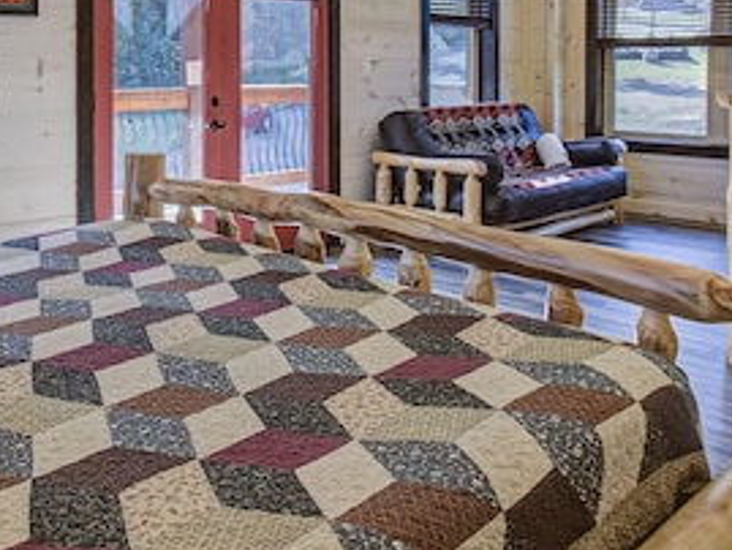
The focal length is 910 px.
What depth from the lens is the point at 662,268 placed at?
185cm

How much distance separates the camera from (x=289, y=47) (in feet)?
18.1

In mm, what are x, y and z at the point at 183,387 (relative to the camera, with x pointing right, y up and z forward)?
(-307, -187, 1515)

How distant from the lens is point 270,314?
193 cm

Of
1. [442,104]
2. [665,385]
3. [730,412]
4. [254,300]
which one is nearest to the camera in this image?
[665,385]

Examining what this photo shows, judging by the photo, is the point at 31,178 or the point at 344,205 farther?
the point at 31,178

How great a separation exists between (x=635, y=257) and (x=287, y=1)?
3976 mm

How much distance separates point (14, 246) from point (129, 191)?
21.9 inches

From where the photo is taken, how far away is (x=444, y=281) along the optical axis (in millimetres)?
5257

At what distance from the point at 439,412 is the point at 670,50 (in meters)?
6.59

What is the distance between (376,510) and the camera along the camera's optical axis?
3.77 ft

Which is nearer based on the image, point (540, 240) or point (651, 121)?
point (540, 240)

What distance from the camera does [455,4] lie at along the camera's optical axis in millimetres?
6713

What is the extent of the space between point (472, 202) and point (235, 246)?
3.41 m

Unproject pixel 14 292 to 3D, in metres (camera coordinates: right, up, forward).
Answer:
(-0.79, -0.05, 1.97)

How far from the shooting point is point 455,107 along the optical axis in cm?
644

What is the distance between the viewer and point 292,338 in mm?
1784

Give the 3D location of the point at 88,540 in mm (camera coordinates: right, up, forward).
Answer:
(-314, -298, 1022)

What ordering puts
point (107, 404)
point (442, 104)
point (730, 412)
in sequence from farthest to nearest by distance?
point (442, 104)
point (730, 412)
point (107, 404)

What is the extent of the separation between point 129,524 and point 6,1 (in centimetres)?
341

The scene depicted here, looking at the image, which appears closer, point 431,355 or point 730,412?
point 431,355

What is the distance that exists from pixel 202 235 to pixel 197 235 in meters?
0.02

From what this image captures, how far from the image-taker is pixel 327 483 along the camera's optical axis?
121 cm
